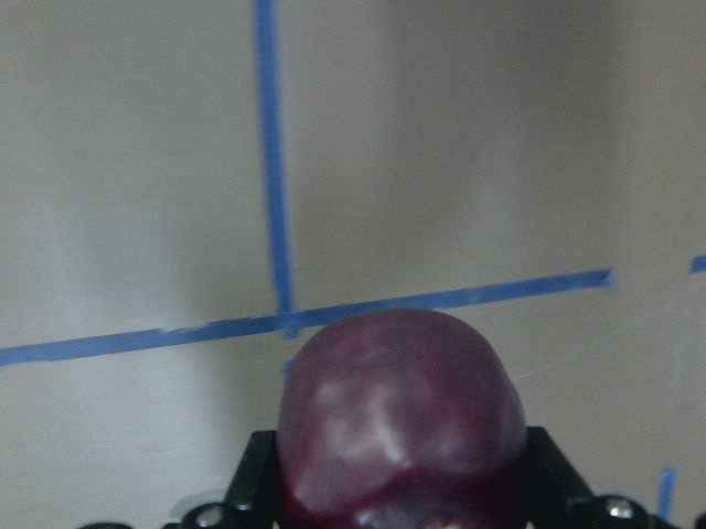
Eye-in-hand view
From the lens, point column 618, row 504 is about 10.6 cm away.
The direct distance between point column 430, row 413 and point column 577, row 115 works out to 21.1 cm.
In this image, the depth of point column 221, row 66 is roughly 24.2 cm.
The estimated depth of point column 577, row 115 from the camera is 27.5 cm.
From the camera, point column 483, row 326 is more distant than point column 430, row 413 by 16.8 cm.
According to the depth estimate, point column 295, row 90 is 25.0 cm from the camera.
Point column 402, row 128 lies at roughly 26.3 cm from the camera.
